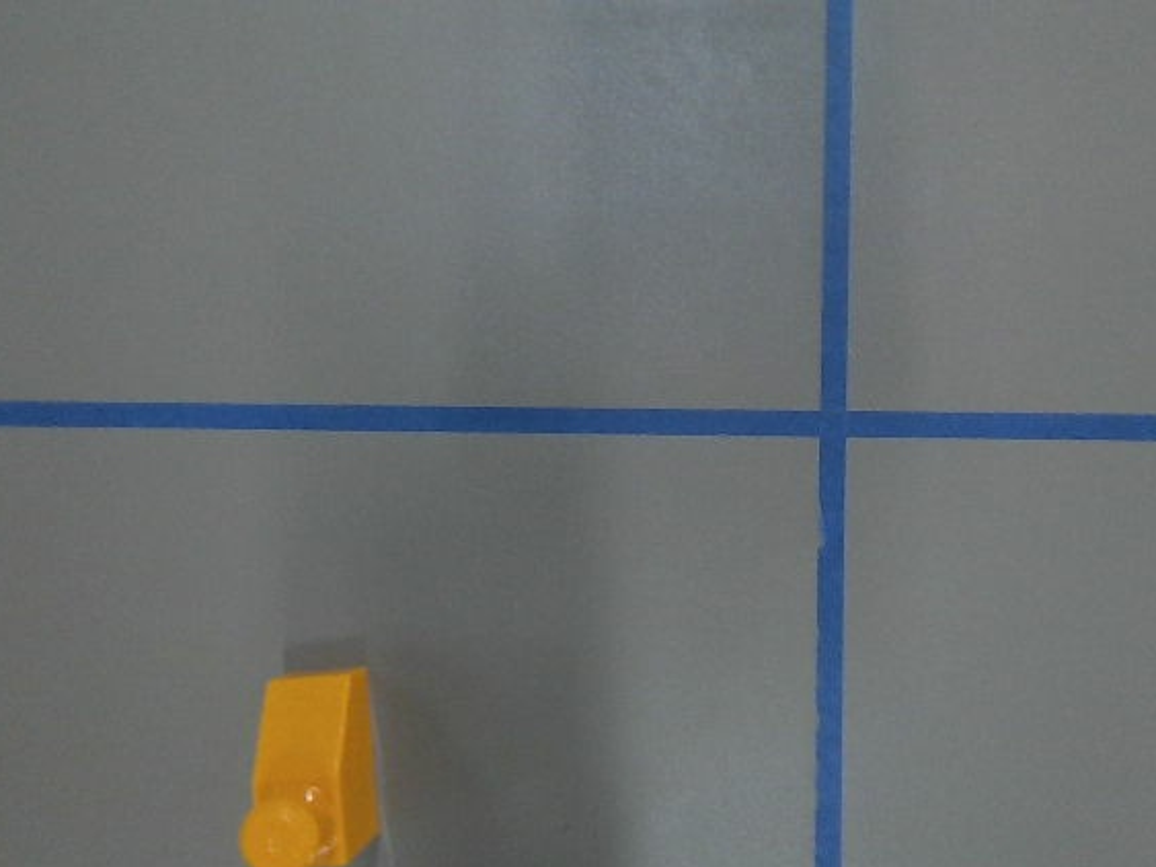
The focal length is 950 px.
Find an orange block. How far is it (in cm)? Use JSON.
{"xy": [311, 820], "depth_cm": 30.8}
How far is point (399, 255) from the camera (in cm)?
36.4
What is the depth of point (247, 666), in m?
0.362
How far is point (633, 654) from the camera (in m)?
0.356
